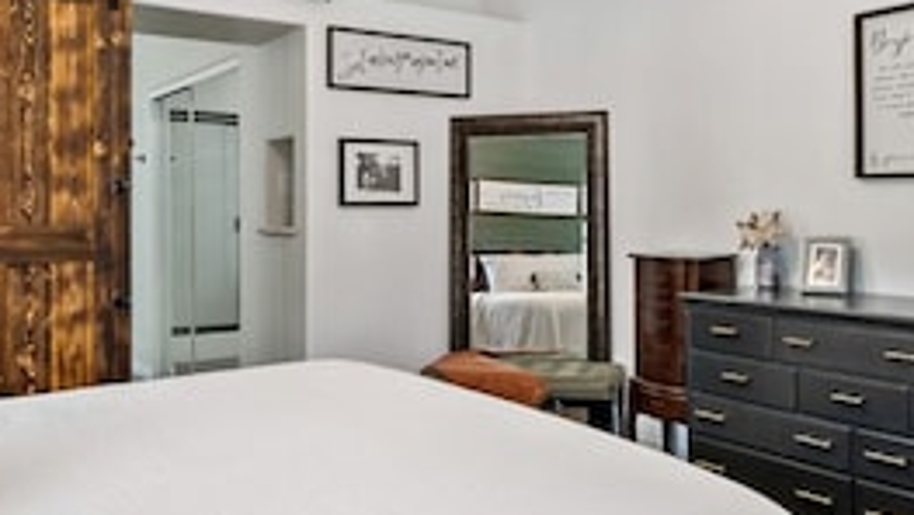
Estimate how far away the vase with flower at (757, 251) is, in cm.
366.0
